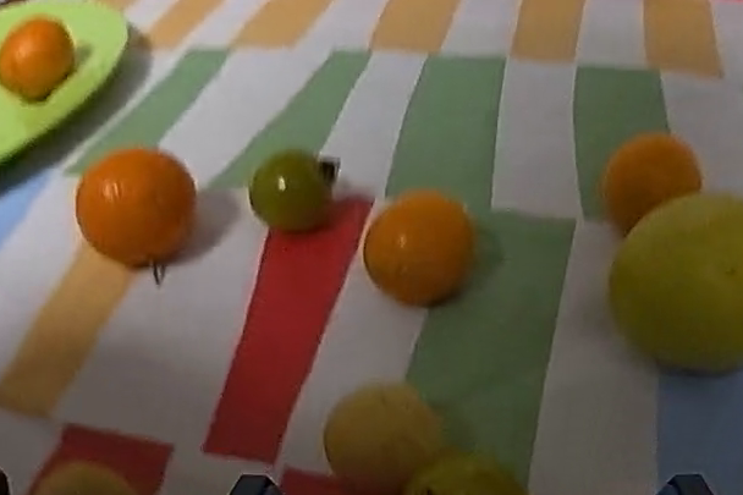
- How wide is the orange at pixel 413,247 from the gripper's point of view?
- 3.2 centimetres
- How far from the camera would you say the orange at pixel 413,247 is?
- 21.3 centimetres
